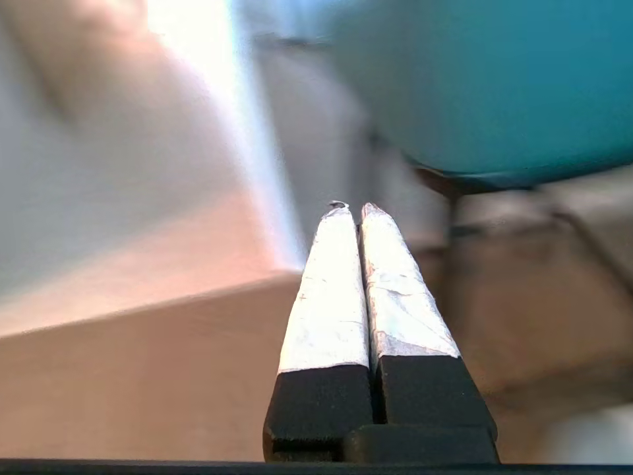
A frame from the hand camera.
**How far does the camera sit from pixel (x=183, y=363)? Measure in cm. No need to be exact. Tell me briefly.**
The estimated depth of pixel (x=183, y=363) from the camera is 95cm.

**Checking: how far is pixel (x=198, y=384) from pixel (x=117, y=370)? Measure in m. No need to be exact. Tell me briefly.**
In the real scene, pixel (x=198, y=384) and pixel (x=117, y=370) are separated by 0.22m, point to point.

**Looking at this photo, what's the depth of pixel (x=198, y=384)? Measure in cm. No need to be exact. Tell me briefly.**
The depth of pixel (x=198, y=384) is 90cm.

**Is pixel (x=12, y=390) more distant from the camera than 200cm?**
no

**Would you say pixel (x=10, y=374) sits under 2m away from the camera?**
yes

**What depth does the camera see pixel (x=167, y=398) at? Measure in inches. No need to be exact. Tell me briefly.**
The distance from the camera to pixel (x=167, y=398) is 35in.

